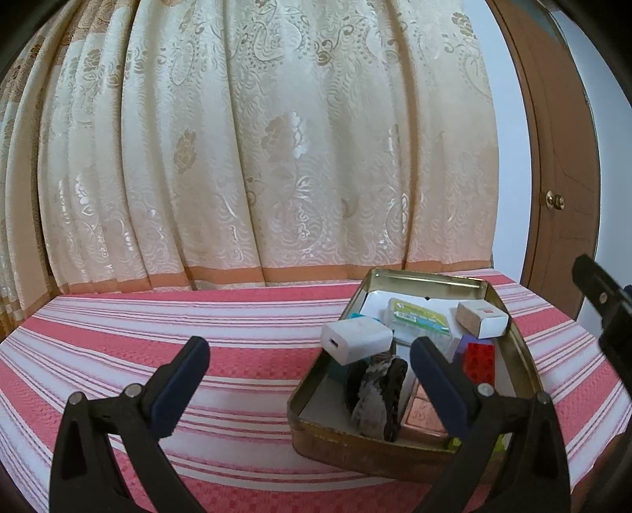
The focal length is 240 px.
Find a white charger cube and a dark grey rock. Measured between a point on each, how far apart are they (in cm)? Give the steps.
White charger cube: at (355, 340), depth ≈ 16.9 cm
Dark grey rock: at (377, 397), depth ≈ 15.2 cm
Difference across the image ≈ 4.3 cm
Depth difference = 16.9 - 15.2 = 1.7 cm
Distance = √(difference across the image² + depth difference²) = √(4.3² + 1.7²) = 4.6 cm
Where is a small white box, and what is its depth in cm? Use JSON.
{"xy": [481, 319], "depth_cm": 21.1}
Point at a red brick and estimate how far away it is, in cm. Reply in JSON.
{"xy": [479, 361], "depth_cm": 16.7}
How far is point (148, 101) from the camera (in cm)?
29.5
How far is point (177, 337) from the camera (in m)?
0.29
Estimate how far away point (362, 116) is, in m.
0.35
